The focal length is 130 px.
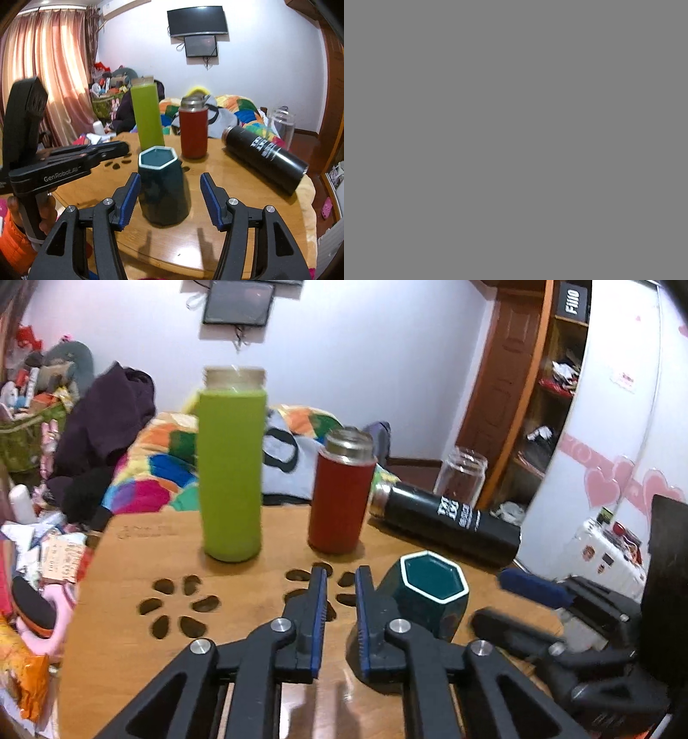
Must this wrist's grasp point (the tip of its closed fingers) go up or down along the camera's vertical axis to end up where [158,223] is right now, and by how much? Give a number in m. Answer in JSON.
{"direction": "down", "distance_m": 0.073}

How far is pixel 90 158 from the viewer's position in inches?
4.18

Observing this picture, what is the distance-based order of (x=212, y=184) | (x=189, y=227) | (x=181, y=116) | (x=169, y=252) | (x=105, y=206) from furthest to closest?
(x=181, y=116), (x=189, y=227), (x=169, y=252), (x=212, y=184), (x=105, y=206)

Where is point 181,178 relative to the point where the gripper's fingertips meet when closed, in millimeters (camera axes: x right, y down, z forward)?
(12, 3, 16)

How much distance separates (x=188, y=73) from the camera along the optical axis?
1.604m

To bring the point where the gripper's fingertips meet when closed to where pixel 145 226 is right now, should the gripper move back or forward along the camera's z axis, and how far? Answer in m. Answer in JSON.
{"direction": "forward", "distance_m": 0.027}

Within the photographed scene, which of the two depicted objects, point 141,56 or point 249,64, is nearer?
point 249,64

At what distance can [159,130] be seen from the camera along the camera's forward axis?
0.324m

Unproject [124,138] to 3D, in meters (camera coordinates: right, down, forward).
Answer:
(-0.147, -0.014, 0.426)

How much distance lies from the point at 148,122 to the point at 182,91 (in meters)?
1.630

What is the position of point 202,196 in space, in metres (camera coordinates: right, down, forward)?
(0.052, 0.086, 0.194)

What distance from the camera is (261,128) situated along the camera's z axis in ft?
1.689

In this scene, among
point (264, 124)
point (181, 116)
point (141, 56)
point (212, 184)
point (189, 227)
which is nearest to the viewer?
point (212, 184)

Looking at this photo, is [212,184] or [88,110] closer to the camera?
[212,184]

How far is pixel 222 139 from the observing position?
0.965ft

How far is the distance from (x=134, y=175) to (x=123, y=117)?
3.451 feet

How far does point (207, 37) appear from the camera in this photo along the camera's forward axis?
119.6 centimetres

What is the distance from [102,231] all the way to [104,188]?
20.8 centimetres

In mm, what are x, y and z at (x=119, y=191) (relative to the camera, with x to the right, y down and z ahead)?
(-35, 34, 85)

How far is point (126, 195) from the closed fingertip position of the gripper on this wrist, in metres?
0.056

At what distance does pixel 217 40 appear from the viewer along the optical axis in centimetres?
121.6

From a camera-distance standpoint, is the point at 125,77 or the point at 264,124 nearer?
the point at 264,124

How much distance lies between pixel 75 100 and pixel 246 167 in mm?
2001

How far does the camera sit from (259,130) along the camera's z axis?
0.498 m

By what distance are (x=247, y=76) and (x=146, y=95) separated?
1681 millimetres

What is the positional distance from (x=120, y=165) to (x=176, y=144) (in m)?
0.155

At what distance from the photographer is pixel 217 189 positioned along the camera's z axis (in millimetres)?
86
